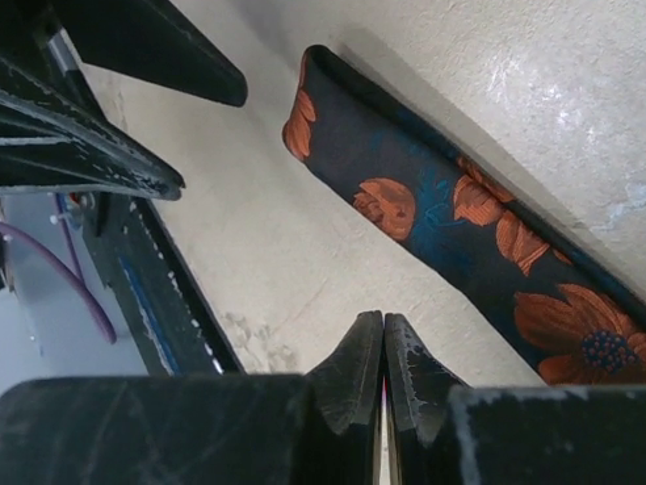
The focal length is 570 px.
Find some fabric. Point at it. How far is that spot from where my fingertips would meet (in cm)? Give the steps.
Where the fingertips would meet: pixel (383, 318), depth ≈ 14.6 cm
Fabric: pixel (581, 327), depth ≈ 13.8 cm
Forward = object depth − fingertip depth = 13.8 − 14.6 = -0.8 cm
Right of the fingertips ≈ 4.8 cm
Down from the fingertips ≈ 0.1 cm
Distance = √(forward² + right² + down²) = √((-0.8)² + 4.8² + 0.1²) = 4.9 cm
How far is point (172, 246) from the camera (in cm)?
39.3
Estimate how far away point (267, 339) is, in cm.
29.7
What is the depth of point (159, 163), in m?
0.18
